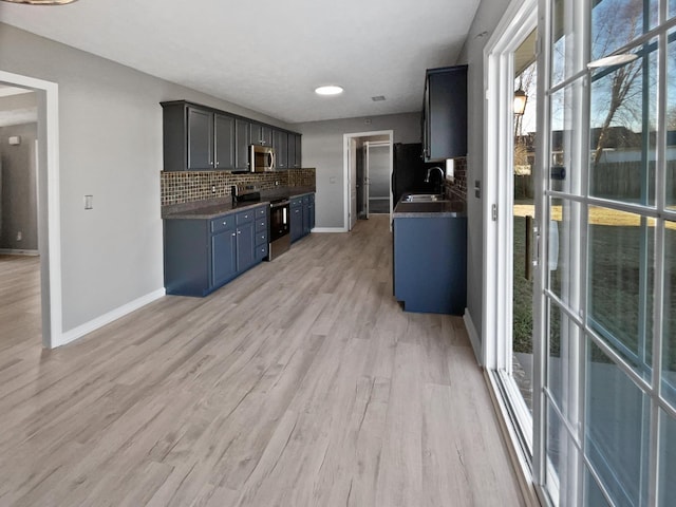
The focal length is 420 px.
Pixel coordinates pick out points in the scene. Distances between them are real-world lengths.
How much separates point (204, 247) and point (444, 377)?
279 cm

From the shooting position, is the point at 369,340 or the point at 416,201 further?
the point at 416,201

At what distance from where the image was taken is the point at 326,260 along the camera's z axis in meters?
6.04

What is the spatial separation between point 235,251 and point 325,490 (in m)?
3.61

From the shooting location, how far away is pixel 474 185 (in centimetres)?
297

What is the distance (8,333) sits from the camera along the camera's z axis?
3381mm

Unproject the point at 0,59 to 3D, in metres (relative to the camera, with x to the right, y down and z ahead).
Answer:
(-2.19, -1.26, 2.71)

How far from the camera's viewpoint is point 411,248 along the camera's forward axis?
3635 mm

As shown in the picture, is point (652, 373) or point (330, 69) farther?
point (330, 69)

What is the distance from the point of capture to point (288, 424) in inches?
81.2

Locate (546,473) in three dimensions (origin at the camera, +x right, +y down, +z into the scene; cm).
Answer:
(72, 76, 145)

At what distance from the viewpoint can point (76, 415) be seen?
2.16 m

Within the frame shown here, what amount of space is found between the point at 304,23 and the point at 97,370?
273 cm

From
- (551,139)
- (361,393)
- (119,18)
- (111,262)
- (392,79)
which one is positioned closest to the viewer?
(551,139)

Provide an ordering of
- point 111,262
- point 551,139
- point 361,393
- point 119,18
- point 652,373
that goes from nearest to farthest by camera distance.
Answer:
point 652,373, point 551,139, point 361,393, point 119,18, point 111,262

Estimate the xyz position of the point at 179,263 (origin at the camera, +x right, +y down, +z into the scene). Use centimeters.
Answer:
(-167, 11, 440)

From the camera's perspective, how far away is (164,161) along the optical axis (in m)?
4.35

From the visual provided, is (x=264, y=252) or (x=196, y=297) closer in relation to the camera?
(x=196, y=297)

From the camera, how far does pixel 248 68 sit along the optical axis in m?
4.09

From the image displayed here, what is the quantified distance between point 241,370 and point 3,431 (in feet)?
3.91

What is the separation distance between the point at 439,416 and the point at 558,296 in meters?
1.08

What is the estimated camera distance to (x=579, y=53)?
110 centimetres

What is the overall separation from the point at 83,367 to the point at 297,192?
6.07 metres
